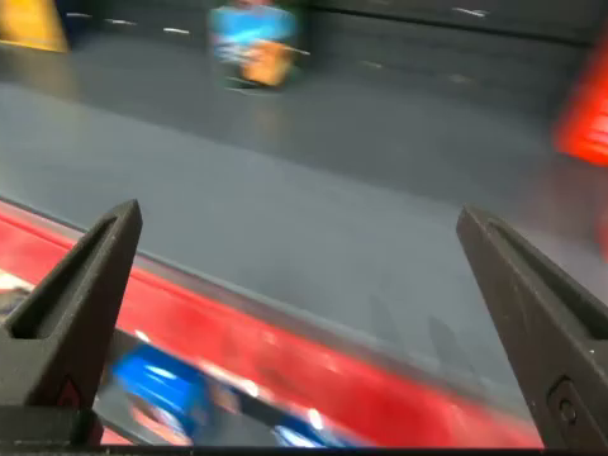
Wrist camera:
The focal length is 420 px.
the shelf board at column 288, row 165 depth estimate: 28.3 cm
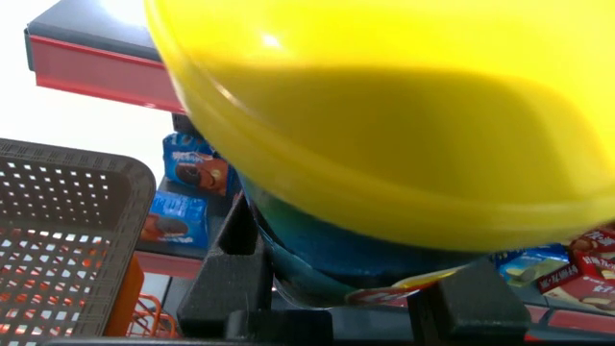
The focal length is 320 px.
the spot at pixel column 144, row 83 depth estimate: 25.3 cm
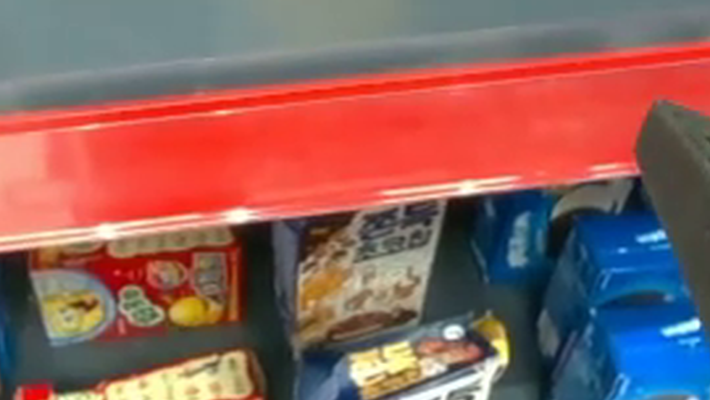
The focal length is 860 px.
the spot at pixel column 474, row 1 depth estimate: 26.0 cm
